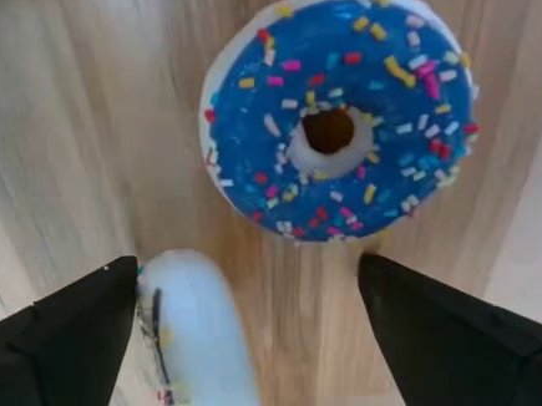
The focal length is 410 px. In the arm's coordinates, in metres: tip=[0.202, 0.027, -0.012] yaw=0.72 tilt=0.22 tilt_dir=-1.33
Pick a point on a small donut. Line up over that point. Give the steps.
Small donut: pixel (194, 339)
Spot straight below the gripper: (254, 268)
Gap right in the image ≈ -0.014 m
Gap up in the image ≈ -0.006 m
Image right, in the arm's axes = (cos(yaw), sin(yaw)) = (cos(0.72), sin(0.72)) = (0.752, 0.659)
Image up, in the arm's axes = (-sin(yaw), cos(yaw)) = (-0.659, 0.752)
Move = gap right × image right + gap up × image up = -0.014 × (0.752, 0.659) + (-0.006) × (-0.659, 0.752) = (-0.007, -0.014) m
Goal = tip + move = (0.202, 0.027) + (-0.007, -0.014) = (0.195, 0.013) m
Distance to move = √((-0.007)² + (-0.014)²) = 0.016 m
Lined up before the move (within 0.02 m)? 0.016 < 0.02, so yes
